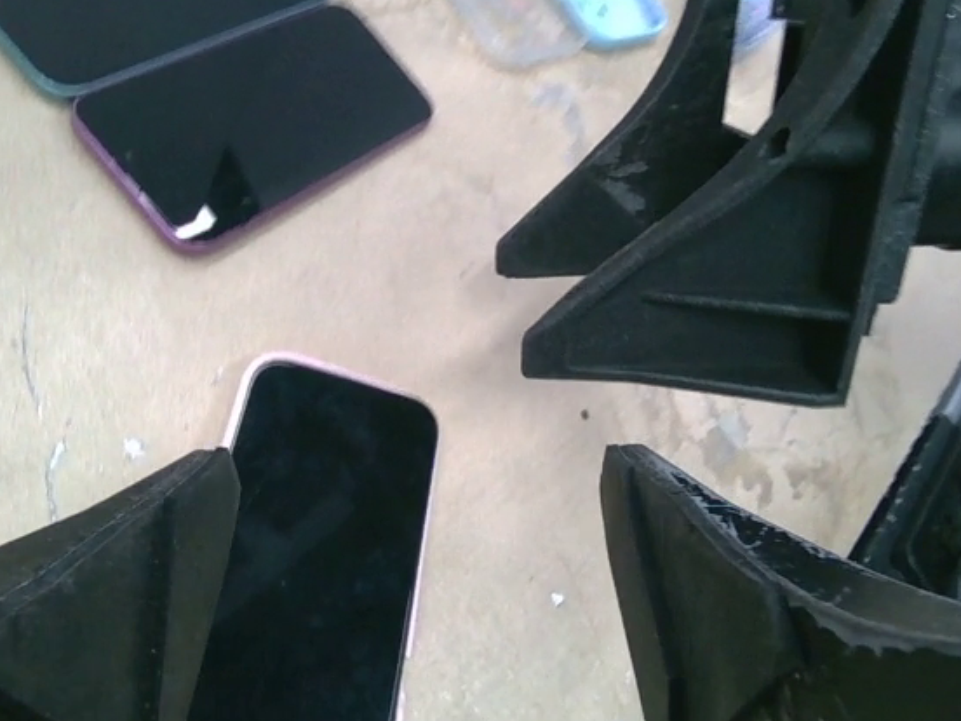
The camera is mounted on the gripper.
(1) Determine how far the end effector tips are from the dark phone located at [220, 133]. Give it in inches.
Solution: Roughly 7.5 inches.
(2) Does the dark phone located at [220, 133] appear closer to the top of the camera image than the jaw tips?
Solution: Yes.
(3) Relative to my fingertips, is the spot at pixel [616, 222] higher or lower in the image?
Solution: Higher.
